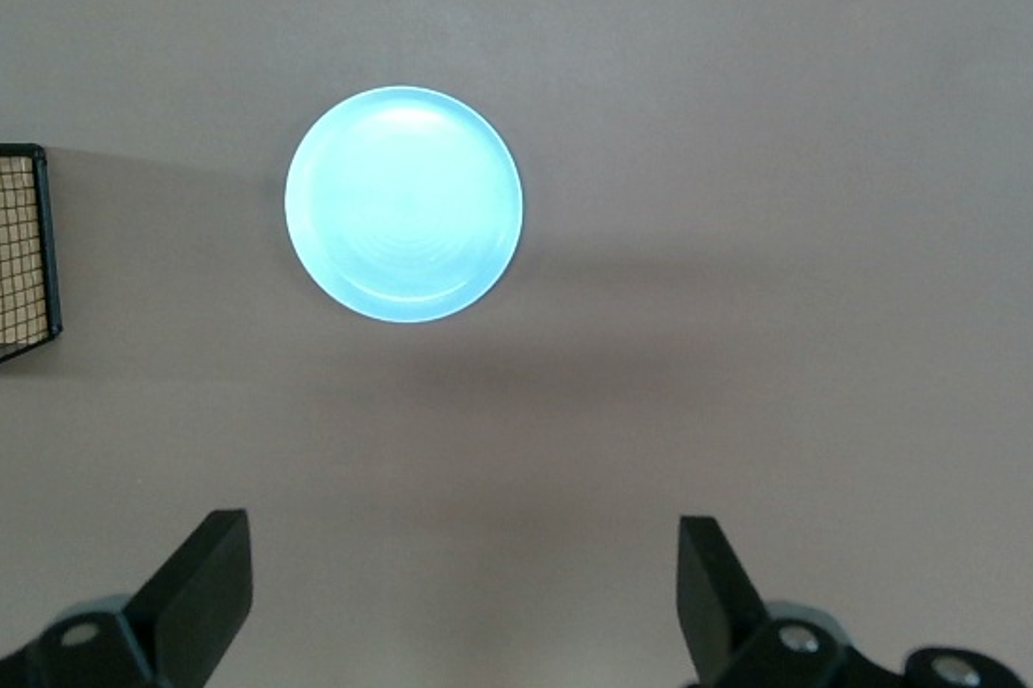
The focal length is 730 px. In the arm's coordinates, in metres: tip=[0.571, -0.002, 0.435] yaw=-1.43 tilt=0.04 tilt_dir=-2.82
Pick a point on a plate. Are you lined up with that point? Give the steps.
Plate: at (404, 191)
Spot straight below the gripper: (497, 261)
Error right in the picture ≈ -0.074 m
Error up in the picture ≈ 0.058 m
Picture right, in the arm's axes = (cos(yaw), sin(yaw)) = (cos(-1.43), sin(-1.43)) = (0.140, -0.990)
Picture up, in the arm's axes = (-sin(yaw), cos(yaw)) = (0.990, 0.140)
Move = error right × picture right + error up × picture up = -0.074 × (0.140, -0.990) + 0.058 × (0.990, 0.140) = (0.047, 0.081) m
New position = tip + move = (0.571, -0.002) + (0.047, 0.081) = (0.618, 0.079) m
Length of the move = √(0.047² + 0.081²) = 0.094 m
Lined up (within 0.02 m)? 0.094 ≥ 0.02, so no
